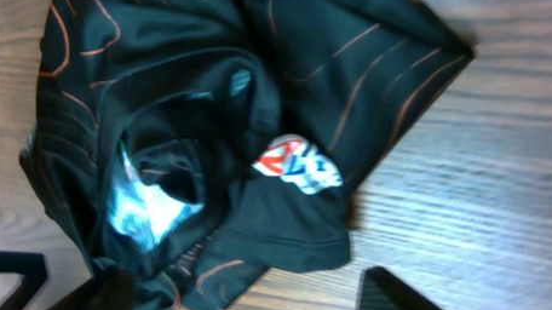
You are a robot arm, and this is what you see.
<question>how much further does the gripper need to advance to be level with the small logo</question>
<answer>74 millimetres.</answer>
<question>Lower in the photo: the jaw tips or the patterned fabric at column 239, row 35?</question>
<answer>The jaw tips.</answer>
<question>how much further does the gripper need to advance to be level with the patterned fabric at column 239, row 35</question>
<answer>85 millimetres.</answer>
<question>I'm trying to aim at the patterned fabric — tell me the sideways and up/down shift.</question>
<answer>3 millimetres left and 45 millimetres up.</answer>
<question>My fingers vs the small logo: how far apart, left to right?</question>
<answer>19 millimetres right.</answer>
